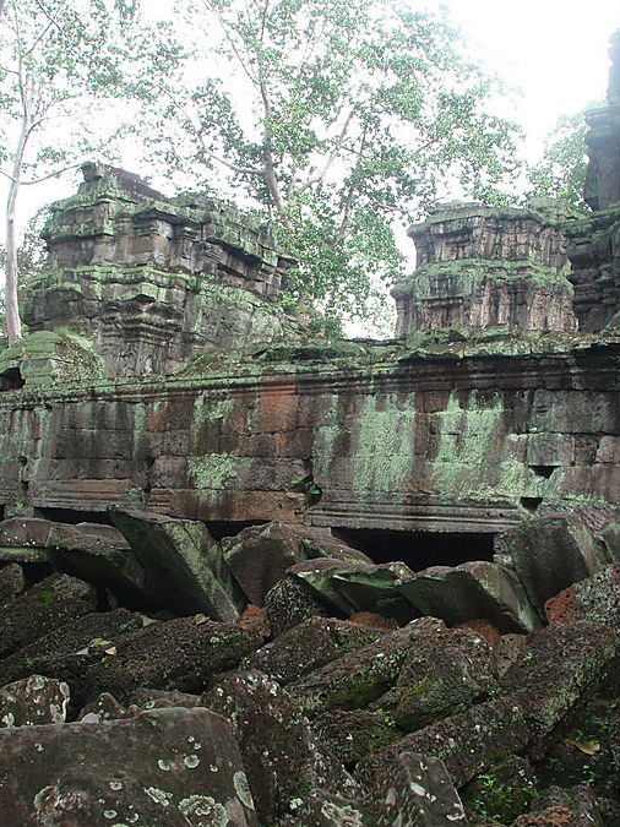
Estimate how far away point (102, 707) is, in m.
3.04
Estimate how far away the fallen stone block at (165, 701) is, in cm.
359.2
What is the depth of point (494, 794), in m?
3.31
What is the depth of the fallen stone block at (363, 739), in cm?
377.0
